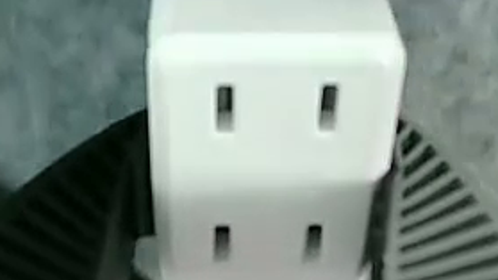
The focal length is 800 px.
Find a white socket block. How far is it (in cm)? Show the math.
Position in the image: (277, 63)
Endpoints: (152, 145), (391, 145)
Size in the image = 391 - 152 = 239 px
Physical size ≈ 3.2 cm
Distance from the camera = focal length * physical size / size in the image = 800 * 3.2 / 239 = 10.7 cm
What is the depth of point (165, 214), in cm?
11.4
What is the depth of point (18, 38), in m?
0.142
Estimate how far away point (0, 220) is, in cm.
10.1
